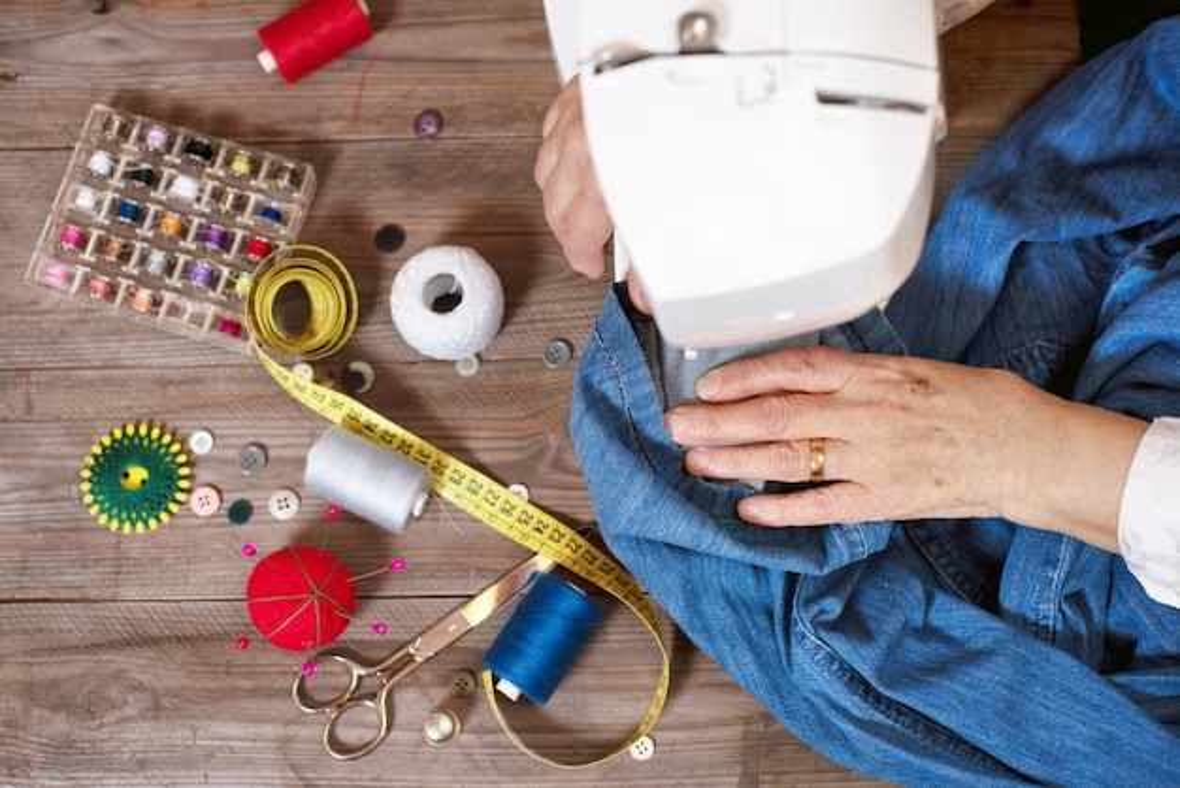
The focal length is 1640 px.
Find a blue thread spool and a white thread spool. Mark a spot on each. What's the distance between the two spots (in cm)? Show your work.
Blue thread spool: at (541, 640), depth ≈ 84.7 cm
White thread spool: at (366, 479), depth ≈ 84.7 cm
Offset across the image ≈ 12.3 cm
Depth offset = 84.7 − 84.7 = 0.0 cm
Total distance = √(offset across the image² + depth offset²) = √(12.3² + 0.0²) = 12.3 cm
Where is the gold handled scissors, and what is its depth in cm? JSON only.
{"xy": [404, 660], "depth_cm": 87.3}
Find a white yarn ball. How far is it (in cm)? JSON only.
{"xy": [447, 302], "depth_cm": 89.1}
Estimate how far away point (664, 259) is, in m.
0.632
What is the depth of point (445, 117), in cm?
91.7
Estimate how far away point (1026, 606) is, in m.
0.804
